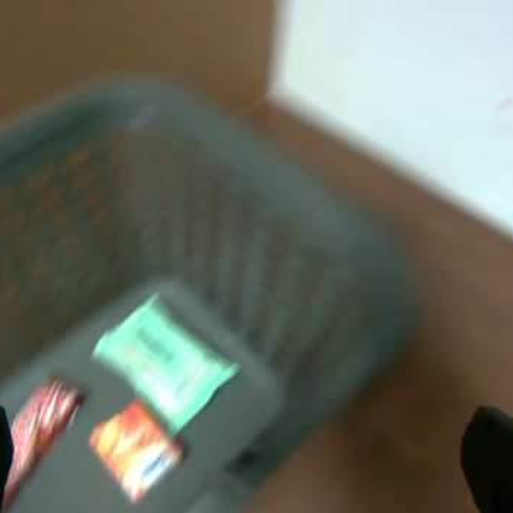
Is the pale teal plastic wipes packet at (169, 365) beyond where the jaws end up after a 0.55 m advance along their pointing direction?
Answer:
no
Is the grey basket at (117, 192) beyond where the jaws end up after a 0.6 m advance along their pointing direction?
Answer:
no
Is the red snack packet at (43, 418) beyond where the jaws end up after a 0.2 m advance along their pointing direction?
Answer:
yes
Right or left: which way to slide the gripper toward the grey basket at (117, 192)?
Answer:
Left, no doubt.
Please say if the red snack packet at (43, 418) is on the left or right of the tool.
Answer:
The answer is left.
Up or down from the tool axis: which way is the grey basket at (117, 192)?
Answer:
It's down.
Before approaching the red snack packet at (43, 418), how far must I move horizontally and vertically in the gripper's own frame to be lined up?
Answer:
You'd move 0.181 m left and 0.260 m down.
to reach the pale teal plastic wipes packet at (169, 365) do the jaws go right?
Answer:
no
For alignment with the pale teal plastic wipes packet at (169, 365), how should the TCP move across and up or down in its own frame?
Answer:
Shift 0.066 m left and 0.236 m down.
